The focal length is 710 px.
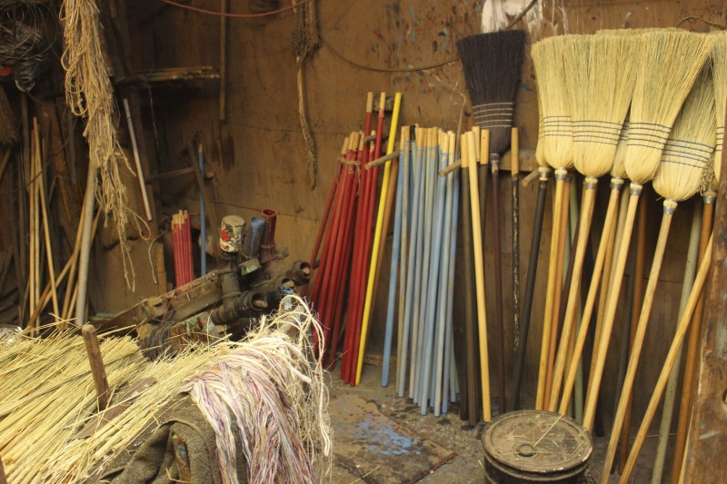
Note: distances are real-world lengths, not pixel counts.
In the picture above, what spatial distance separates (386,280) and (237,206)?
1595 millimetres

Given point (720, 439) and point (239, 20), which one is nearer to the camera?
point (720, 439)

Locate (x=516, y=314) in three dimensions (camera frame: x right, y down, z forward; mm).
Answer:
(815, 387, 3775)

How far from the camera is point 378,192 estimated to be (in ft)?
14.5

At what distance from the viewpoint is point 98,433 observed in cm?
195

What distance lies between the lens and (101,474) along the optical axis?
5.97 feet

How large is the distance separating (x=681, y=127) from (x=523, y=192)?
0.98 metres

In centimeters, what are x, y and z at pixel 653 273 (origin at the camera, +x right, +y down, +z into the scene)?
(125, 14, 304)

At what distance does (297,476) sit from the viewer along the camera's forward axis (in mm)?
2020

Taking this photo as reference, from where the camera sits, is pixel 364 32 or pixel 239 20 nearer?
pixel 364 32

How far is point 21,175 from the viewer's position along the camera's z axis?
5.48m

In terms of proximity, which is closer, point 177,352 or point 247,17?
point 177,352

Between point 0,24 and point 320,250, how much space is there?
265cm

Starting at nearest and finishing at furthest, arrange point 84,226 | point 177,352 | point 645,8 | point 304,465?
1. point 304,465
2. point 177,352
3. point 645,8
4. point 84,226

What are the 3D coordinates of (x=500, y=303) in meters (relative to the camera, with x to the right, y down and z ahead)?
(0.73, 0.33, 3.78)

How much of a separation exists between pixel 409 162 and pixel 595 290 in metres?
1.38

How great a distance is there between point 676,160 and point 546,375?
120 cm

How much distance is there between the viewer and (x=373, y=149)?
4289 millimetres

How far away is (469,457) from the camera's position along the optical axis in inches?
144

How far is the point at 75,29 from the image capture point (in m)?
4.14

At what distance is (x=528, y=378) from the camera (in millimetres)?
4062

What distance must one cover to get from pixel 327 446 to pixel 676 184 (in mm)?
1832

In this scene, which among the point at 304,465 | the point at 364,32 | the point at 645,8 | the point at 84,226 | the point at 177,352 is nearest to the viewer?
the point at 304,465
